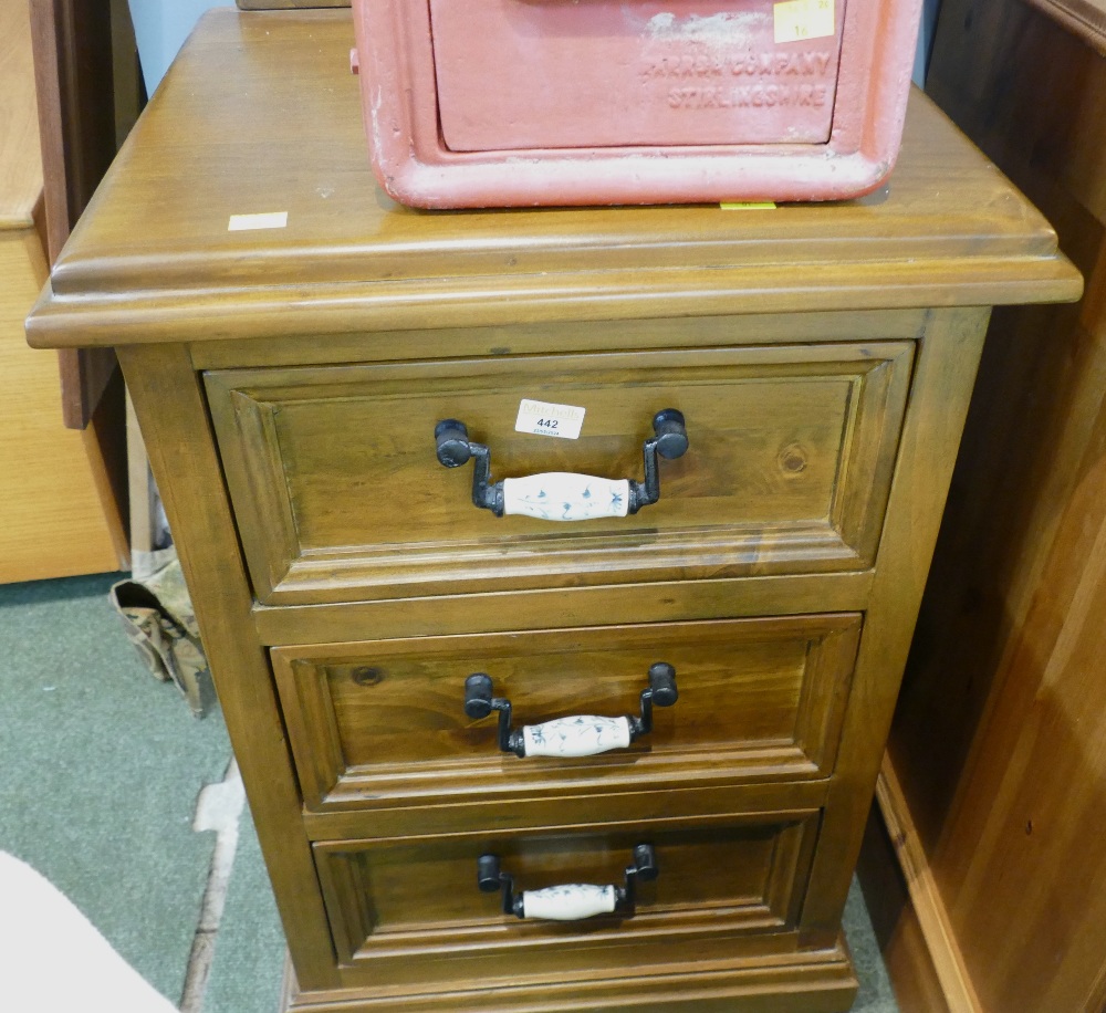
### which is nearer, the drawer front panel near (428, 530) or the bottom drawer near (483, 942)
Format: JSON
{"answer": "drawer front panel"}

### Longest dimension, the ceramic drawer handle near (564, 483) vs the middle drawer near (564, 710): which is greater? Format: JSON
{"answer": "middle drawer"}

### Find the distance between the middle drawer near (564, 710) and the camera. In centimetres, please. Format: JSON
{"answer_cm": 97.6}

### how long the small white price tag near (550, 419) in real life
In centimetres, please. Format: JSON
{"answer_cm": 3.4}

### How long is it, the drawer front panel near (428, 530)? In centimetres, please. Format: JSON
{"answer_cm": 36.2}

